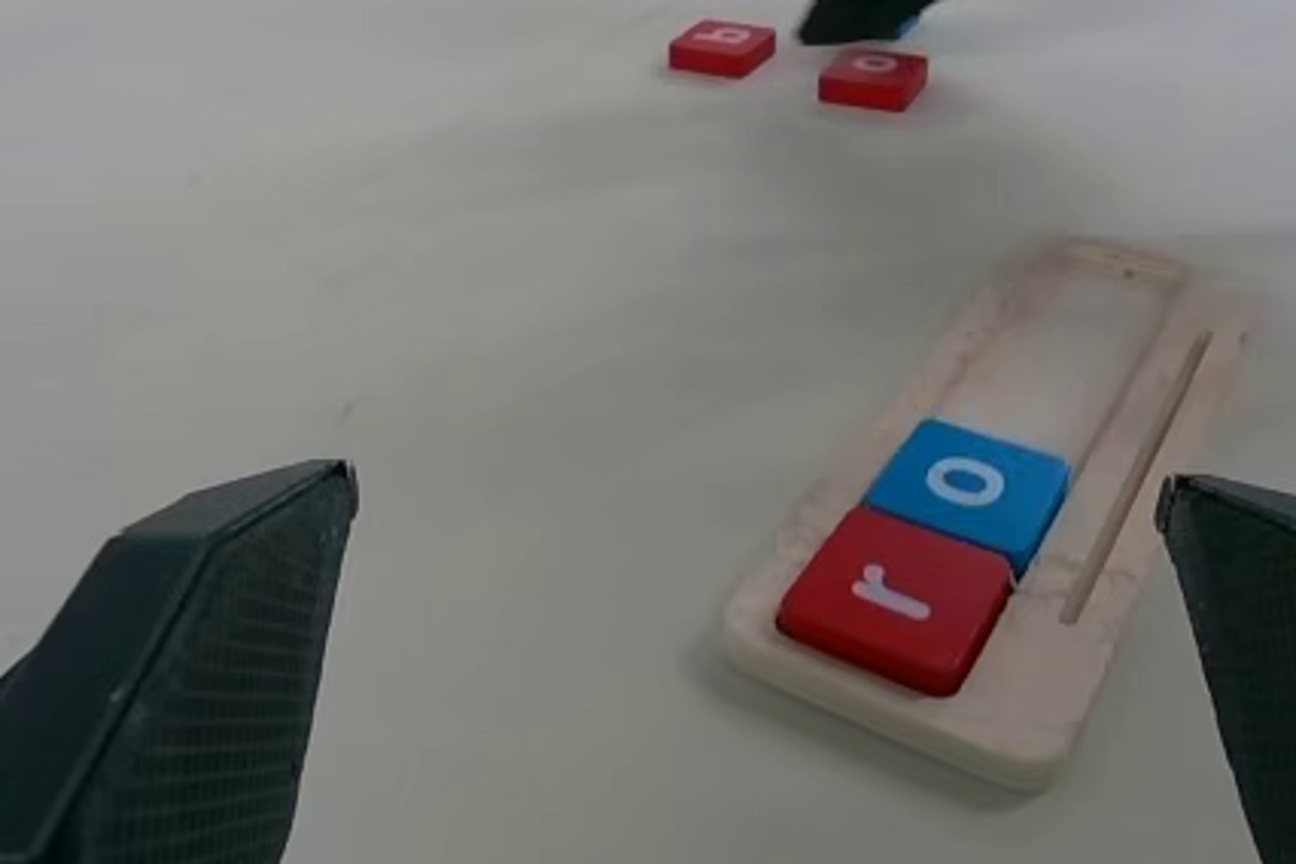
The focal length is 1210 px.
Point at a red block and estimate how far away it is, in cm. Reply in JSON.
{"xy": [895, 597], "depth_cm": 18.9}
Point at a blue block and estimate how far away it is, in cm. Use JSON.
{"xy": [956, 482], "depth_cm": 21.2}
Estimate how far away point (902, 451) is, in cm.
21.8
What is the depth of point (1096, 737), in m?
0.185
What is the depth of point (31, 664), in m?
0.065
